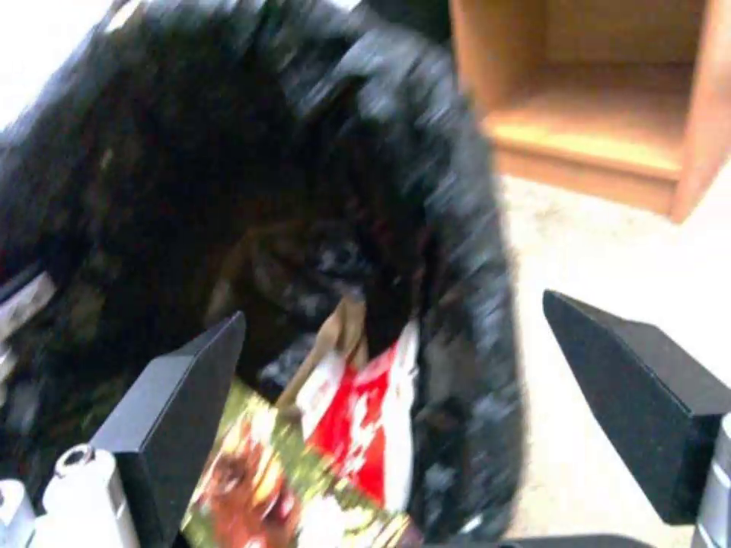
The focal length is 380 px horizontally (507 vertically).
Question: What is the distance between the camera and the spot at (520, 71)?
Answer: ~833 millimetres.

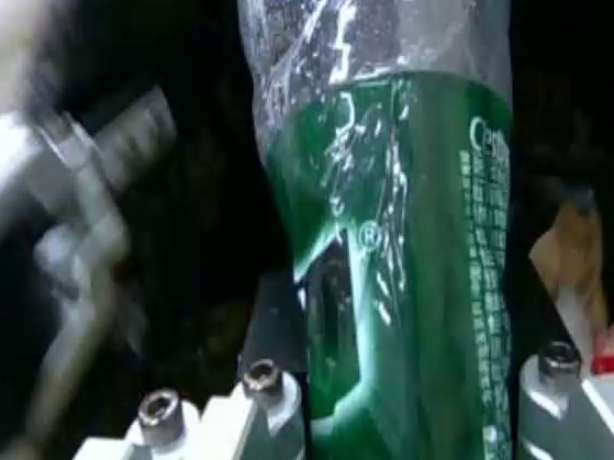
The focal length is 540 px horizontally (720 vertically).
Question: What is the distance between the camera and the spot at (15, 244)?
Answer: ~149 millimetres.

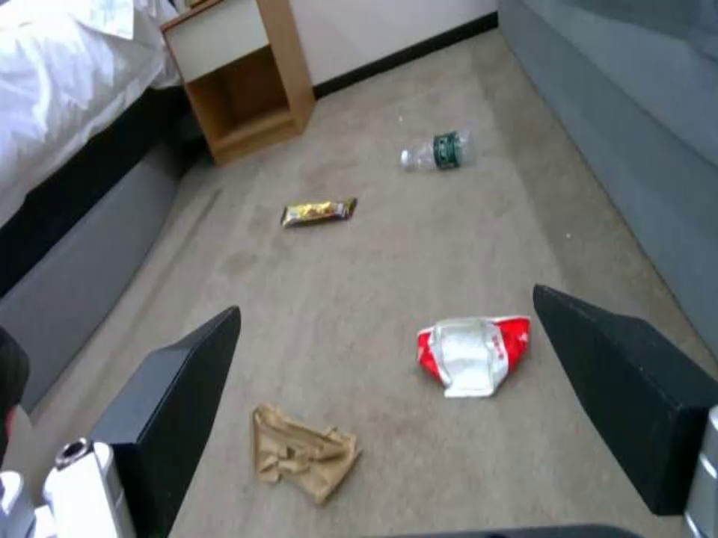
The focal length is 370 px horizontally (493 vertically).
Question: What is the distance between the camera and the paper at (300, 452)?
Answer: ~479 millimetres.

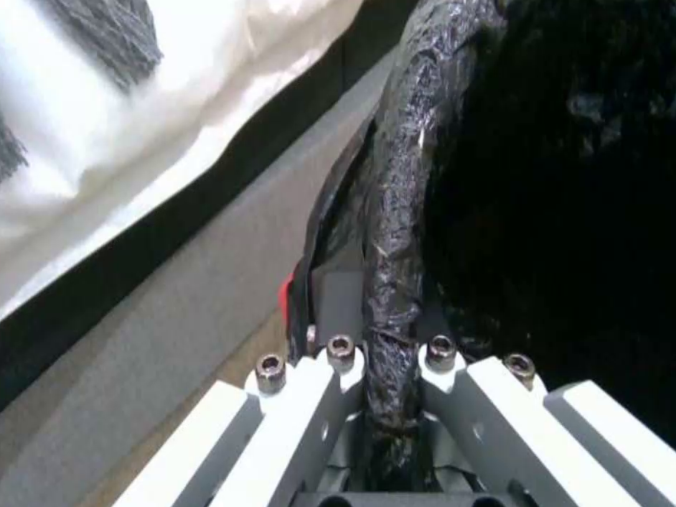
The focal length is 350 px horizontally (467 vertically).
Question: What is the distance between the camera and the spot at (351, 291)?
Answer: ~110 millimetres.

